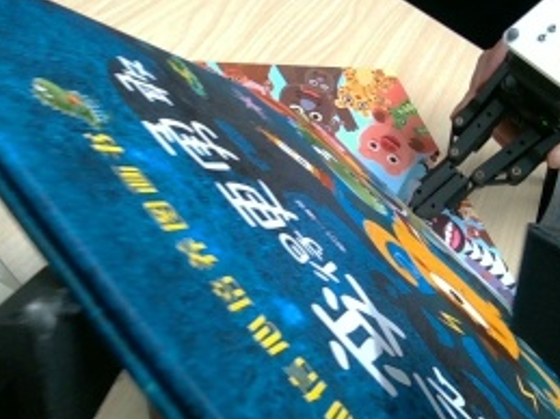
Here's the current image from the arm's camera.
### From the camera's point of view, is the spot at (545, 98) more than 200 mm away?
Yes.

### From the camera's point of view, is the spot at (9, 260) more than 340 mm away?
No.

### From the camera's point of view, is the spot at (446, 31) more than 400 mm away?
Yes.

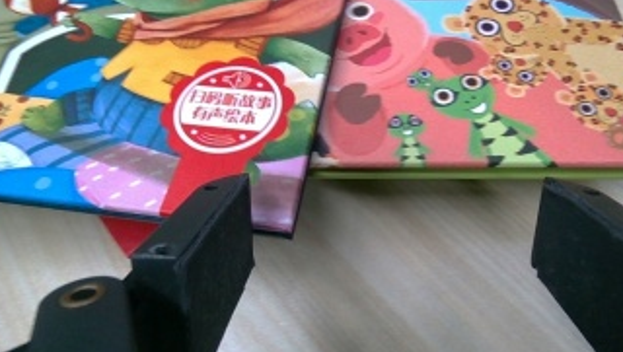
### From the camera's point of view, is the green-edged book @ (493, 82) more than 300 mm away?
No.

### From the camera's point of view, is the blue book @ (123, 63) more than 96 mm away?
Yes.

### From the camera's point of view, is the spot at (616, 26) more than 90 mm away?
Yes.

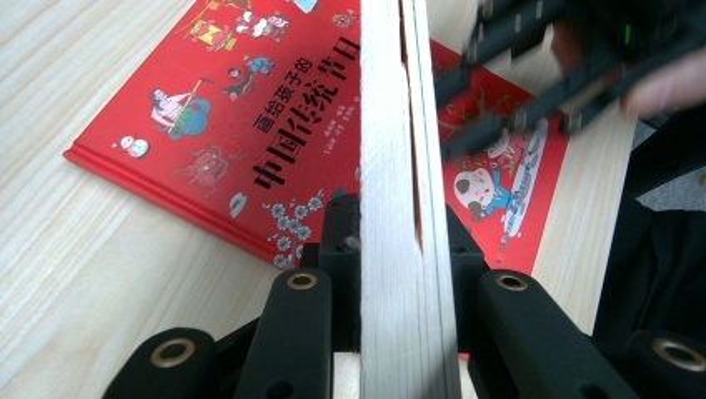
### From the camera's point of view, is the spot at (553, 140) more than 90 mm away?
Yes.

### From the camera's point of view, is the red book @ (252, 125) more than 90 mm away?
Yes.

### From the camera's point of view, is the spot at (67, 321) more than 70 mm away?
Yes.

